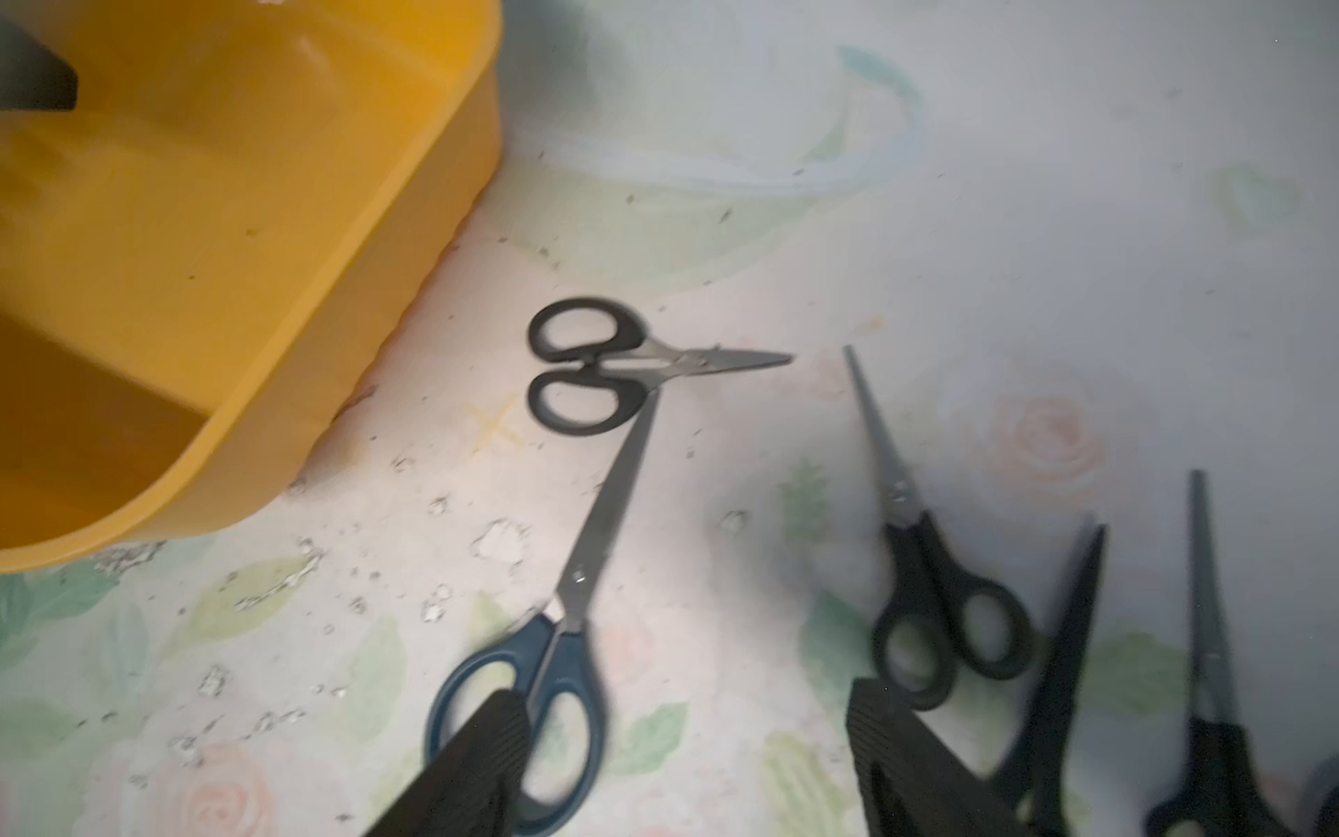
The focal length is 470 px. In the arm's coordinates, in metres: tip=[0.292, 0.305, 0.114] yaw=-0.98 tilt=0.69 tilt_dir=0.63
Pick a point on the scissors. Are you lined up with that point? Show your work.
Scissors: pixel (630, 344)
Going straight down, the gripper lands at: (682, 620)
Gap right in the picture ≈ -0.024 m
Gap up in the picture ≈ 0.113 m
Picture right, in the arm's axes = (cos(yaw), sin(yaw)) = (cos(-0.98), sin(-0.98)) = (0.557, -0.830)
Picture up, in the arm's axes = (-sin(yaw), cos(yaw)) = (0.830, 0.557)
Move = gap right · picture right + gap up · picture up = -0.024 · (0.557, -0.830) + 0.113 · (0.830, 0.557) = (0.080, 0.083) m
Target = tip + move = (0.292, 0.305) + (0.080, 0.083) = (0.372, 0.388) m
Length of the move = √(0.080² + 0.083²) = 0.115 m
Lined up (within 0.02 m)? 0.115 ≥ 0.02, so no
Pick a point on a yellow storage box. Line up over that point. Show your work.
Yellow storage box: pixel (230, 216)
Going straight down, the gripper lands at: (682, 620)
Gap right in the picture ≈ -0.211 m
Gap up in the picture ≈ 0.166 m
Picture right, in the arm's axes = (cos(yaw), sin(yaw)) = (cos(-0.98), sin(-0.98)) = (0.557, -0.830)
Picture up, in the arm's axes = (-sin(yaw), cos(yaw)) = (0.830, 0.557)
Move = gap right · picture right + gap up · picture up = -0.211 · (0.557, -0.830) + 0.166 · (0.830, 0.557) = (0.020, 0.268) m
Target = tip + move = (0.292, 0.305) + (0.020, 0.268) = (0.312, 0.573) m
Length of the move = √(0.020² + 0.268²) = 0.269 m
Lined up already (within 0.02 m)? 0.269 ≥ 0.02, so no
